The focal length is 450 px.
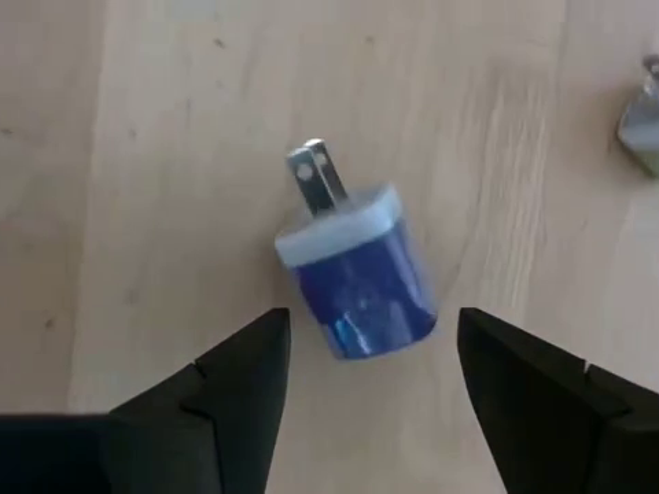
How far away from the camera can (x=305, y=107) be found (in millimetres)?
122

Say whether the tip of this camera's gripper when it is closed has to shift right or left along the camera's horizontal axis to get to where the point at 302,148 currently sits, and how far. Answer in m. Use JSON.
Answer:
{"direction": "left", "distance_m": 0.018}

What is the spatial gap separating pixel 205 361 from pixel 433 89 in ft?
0.349

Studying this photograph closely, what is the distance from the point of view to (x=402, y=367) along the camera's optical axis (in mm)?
140

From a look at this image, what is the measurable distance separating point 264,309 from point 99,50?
0.074 metres

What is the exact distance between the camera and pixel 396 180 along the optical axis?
0.135 metres

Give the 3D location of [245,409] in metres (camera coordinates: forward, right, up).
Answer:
(0.071, -0.013, -0.026)

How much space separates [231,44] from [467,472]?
154mm

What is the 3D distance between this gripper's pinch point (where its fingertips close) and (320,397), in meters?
0.035

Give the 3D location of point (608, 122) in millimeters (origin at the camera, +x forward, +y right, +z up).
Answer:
(168, 106, 47)

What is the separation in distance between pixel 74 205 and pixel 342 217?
6.2 centimetres

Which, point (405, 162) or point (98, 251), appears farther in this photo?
point (405, 162)

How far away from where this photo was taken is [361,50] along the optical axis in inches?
5.02

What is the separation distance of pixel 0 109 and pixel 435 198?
115mm

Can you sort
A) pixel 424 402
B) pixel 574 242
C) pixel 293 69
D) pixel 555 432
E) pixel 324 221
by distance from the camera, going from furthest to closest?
pixel 574 242
pixel 424 402
pixel 293 69
pixel 324 221
pixel 555 432

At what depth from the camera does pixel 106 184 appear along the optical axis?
0.105m

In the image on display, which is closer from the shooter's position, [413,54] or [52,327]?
[52,327]

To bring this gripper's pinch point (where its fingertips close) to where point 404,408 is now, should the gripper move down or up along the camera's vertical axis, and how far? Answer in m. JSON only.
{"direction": "down", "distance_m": 0.032}

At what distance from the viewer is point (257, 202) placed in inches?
4.68

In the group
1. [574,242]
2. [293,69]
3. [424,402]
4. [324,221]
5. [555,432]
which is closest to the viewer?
[555,432]

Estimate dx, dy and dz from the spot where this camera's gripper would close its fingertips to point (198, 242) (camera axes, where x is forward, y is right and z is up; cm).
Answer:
(0.5, -4.4, 2.0)

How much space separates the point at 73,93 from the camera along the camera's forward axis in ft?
0.331

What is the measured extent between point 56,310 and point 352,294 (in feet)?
0.224

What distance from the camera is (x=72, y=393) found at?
0.344 feet

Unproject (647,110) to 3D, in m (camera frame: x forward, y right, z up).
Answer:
(0.159, 0.114, 0.049)

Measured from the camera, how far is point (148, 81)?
0.107m

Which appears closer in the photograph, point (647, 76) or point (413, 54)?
point (413, 54)
